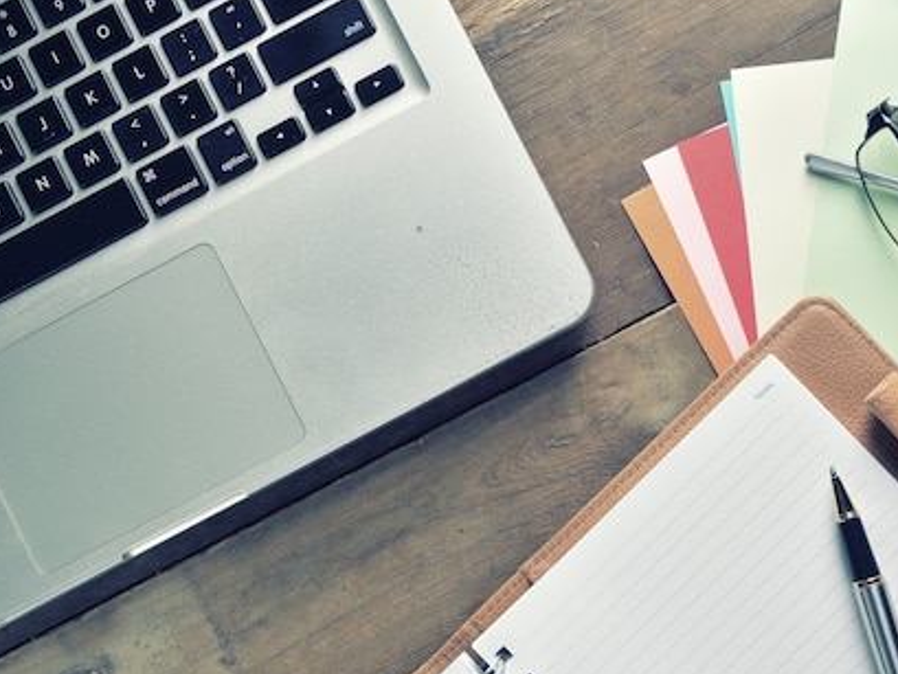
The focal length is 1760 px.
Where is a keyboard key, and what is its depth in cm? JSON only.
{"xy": [317, 40], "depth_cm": 61.9}
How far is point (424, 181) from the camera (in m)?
0.630
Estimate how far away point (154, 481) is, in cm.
63.9
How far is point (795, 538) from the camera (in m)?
0.639
